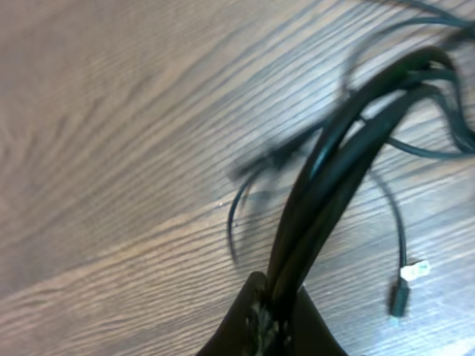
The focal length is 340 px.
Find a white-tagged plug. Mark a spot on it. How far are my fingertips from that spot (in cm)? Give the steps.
Where the fingertips would meet: at (276, 290), depth ≈ 9.5 cm
White-tagged plug: at (415, 270), depth ≈ 24.1 cm
Forward = object depth - fingertip depth = 24.1 - 9.5 = 14.6 cm
Right of the fingertips ≈ 9.9 cm
Down from the fingertips ≈ 3.7 cm
Straight-line distance = √(forward² + right² + down²) = √(14.6² + 9.9² + 3.7²) = 18.0 cm
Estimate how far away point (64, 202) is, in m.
0.282
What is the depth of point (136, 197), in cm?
27.2
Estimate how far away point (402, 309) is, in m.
0.240
